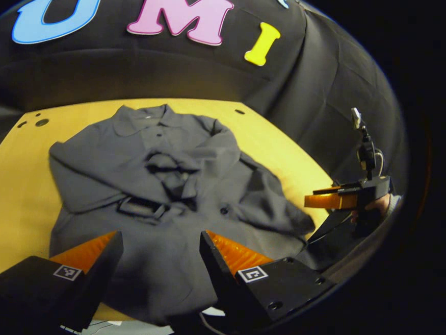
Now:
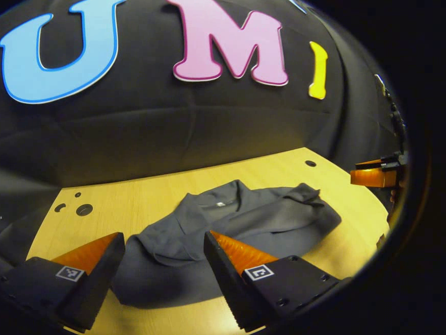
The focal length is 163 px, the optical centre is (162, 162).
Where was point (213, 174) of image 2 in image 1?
[148, 102]
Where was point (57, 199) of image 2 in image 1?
[18, 122]
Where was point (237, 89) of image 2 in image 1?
[174, 43]
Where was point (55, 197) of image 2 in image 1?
[17, 120]
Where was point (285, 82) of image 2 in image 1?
[218, 43]
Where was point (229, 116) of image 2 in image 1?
[163, 60]
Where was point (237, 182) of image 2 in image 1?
[165, 105]
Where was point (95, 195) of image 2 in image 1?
[51, 116]
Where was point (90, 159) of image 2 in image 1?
[56, 85]
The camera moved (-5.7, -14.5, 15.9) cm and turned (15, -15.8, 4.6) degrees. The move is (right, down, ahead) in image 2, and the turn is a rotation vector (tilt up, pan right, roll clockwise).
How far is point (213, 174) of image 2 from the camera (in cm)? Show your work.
In image 1: (148, 102)
Lens distortion: too large to triangulate
Depth ≈ 50.6 cm
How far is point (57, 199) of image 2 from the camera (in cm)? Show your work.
In image 1: (18, 122)
Lens distortion: too large to triangulate
Depth ≈ 46.6 cm
